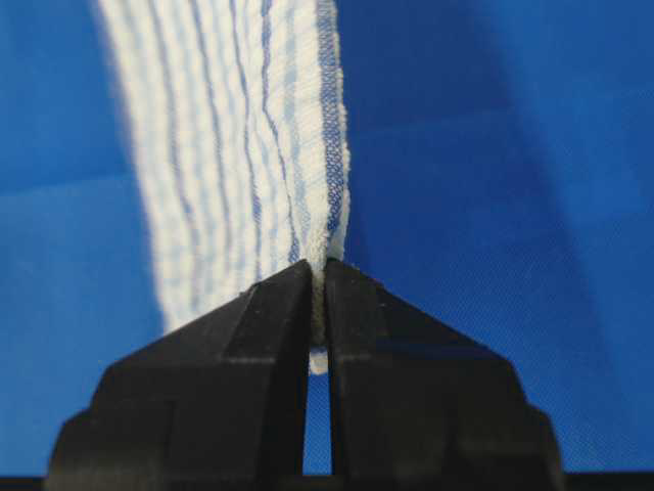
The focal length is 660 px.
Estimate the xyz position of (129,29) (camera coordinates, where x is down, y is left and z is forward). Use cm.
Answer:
(-10.3, 8.8, 30.2)

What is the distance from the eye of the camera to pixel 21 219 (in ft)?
0.977

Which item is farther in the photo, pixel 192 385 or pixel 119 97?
pixel 119 97

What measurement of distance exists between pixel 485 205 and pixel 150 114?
0.152m

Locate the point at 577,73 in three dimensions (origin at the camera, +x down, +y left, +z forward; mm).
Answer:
(-79, -111, 290)

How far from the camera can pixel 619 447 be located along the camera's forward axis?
25.5cm

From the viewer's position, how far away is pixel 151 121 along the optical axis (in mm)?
295

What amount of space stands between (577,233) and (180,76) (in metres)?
0.182

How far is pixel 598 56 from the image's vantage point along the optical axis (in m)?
0.290

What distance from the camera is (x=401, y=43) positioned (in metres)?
0.300

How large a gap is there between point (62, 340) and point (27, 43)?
0.142 meters

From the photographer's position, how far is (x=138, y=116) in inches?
11.73

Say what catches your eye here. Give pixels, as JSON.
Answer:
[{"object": "towel", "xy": [240, 143]}]

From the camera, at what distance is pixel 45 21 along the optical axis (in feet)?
1.031

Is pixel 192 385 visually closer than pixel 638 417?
Yes

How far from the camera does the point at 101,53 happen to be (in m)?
0.307
